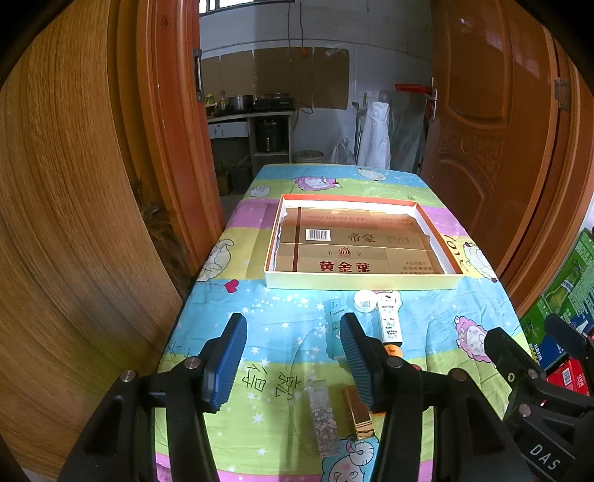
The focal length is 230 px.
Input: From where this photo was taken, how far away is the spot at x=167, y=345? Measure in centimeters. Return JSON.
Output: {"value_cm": 24.8}
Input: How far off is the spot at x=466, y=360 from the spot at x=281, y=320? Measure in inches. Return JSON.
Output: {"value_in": 10.0}
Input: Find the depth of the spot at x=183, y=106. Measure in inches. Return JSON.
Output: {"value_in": 9.5}
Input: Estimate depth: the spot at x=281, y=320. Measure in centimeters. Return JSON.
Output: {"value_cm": 27.5}
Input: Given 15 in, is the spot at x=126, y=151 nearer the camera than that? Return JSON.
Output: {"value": true}
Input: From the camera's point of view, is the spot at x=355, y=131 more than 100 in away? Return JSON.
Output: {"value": false}
